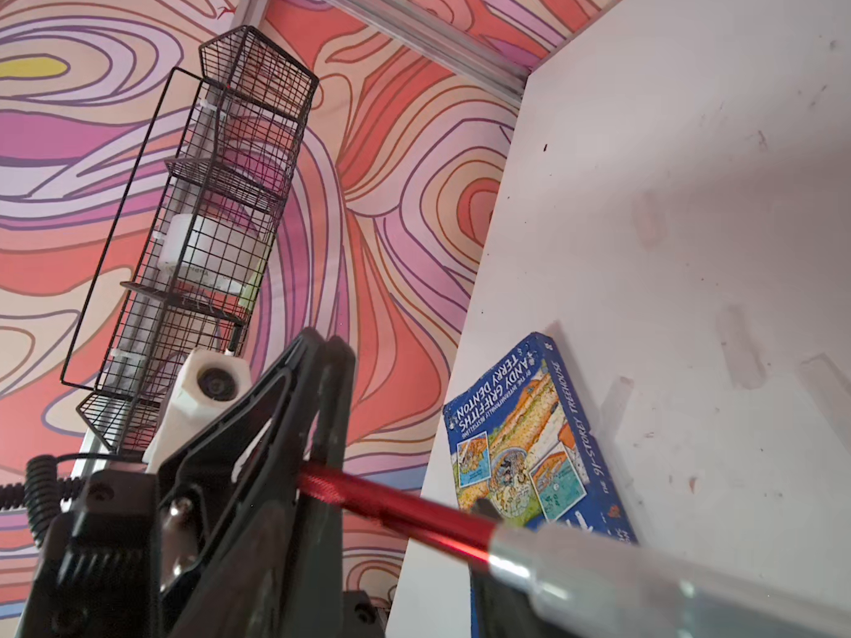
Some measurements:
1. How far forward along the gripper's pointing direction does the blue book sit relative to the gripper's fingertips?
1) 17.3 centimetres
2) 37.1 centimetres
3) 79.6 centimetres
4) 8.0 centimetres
1
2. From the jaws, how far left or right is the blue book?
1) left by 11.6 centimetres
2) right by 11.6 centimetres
2
